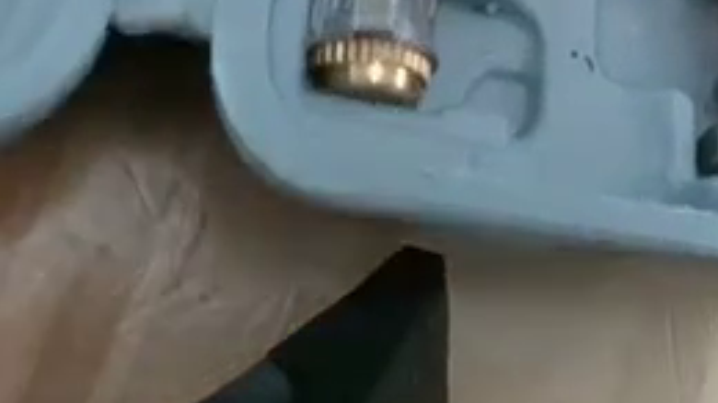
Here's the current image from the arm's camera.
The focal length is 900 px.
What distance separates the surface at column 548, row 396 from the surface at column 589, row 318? 1.1 cm
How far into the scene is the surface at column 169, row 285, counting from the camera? 10.1 cm
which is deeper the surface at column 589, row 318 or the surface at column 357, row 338 the surface at column 589, row 318
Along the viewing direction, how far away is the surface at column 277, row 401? 6.8 cm
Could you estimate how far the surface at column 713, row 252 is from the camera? 9.1 cm
